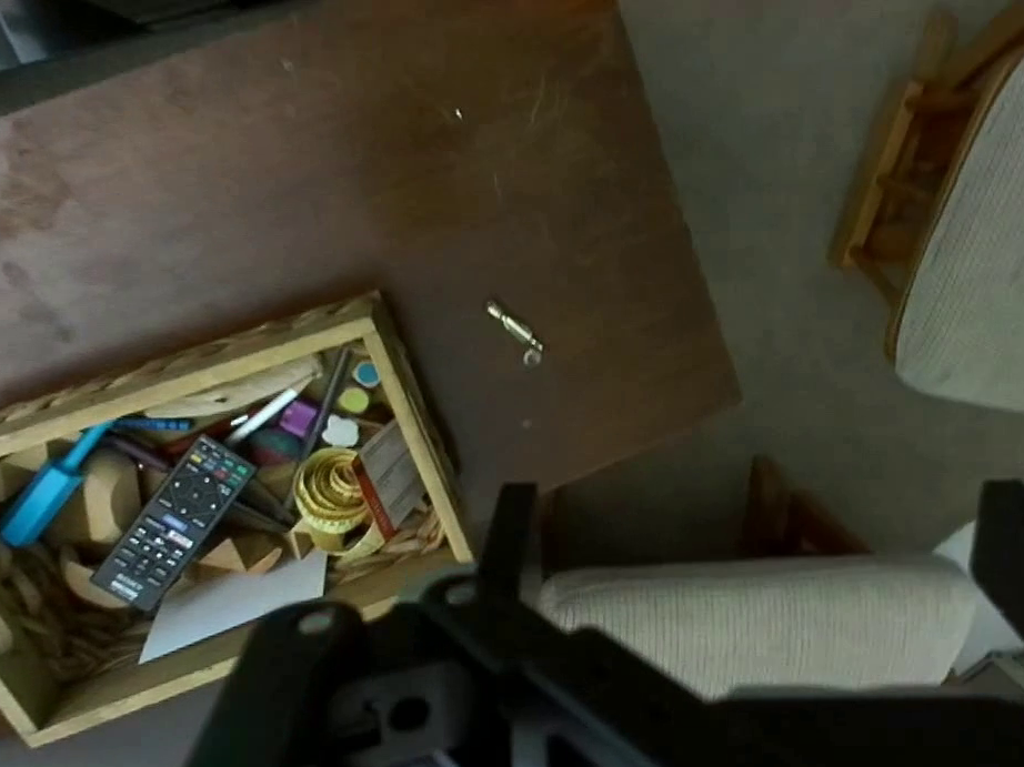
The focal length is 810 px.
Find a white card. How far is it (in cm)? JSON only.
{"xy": [232, 606], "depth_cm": 59.5}
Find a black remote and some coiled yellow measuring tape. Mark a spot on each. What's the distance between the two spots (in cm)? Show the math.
Black remote: at (170, 521), depth ≈ 59.7 cm
Coiled yellow measuring tape: at (328, 487), depth ≈ 61.7 cm
Offset across the image ≈ 11.1 cm
Depth offset = 61.7 − 59.7 = 2.0 cm
Distance = √(offset across the image² + depth offset²) = √(11.1² + 2.0²) = 11.3 cm
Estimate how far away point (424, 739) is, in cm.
11.4
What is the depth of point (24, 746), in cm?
64.1
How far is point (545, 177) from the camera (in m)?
0.59
